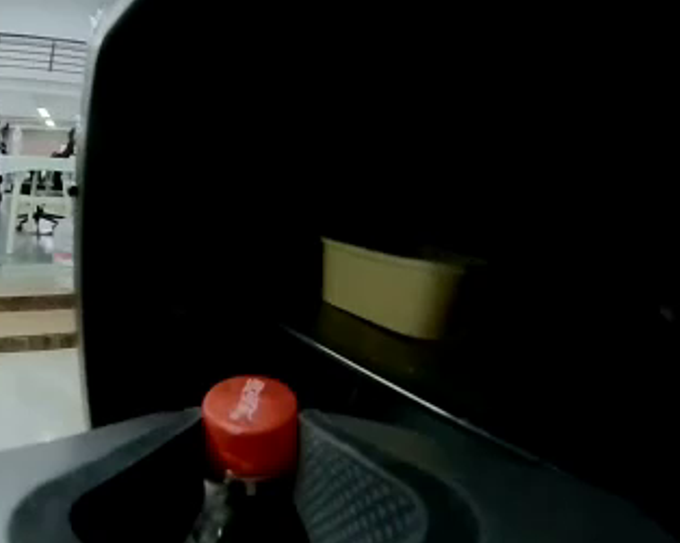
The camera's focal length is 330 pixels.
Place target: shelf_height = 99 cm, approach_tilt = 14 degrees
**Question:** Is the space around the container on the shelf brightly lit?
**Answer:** No, the space around it is very dark.

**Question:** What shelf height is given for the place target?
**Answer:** The shelf height given is 99 cm.

**Question:** Please tell me the depth of the pale yellow box near column 393, row 284 as seen from the camera. (Unit: millimetres) Leave out the unit.
**Answer:** 197

**Question:** How far does the camera sit from the spot at pixel column 425, row 267 in millimetres? Leave out the unit.
**Answer:** 184

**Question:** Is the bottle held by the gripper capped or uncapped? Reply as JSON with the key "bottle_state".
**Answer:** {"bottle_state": "capped"}

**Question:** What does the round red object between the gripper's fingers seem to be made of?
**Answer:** Plastic

